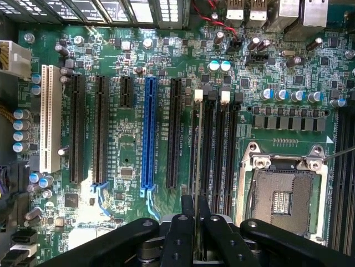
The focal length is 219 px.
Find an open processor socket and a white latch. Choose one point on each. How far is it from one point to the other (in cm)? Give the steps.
Open processor socket: at (282, 197), depth ~ 18.6 cm
White latch: at (198, 95), depth ~ 16.8 cm
Offset across the image ~ 11.2 cm
Depth offset = 18.6 - 16.8 = 1.8 cm
Straight-line distance = sqrt(offset across the image**2 + depth offset**2) = sqrt(11.2**2 + 1.8**2) = 11.3 cm
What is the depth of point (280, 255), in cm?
9.0
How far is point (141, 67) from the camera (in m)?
0.18
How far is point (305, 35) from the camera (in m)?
0.17
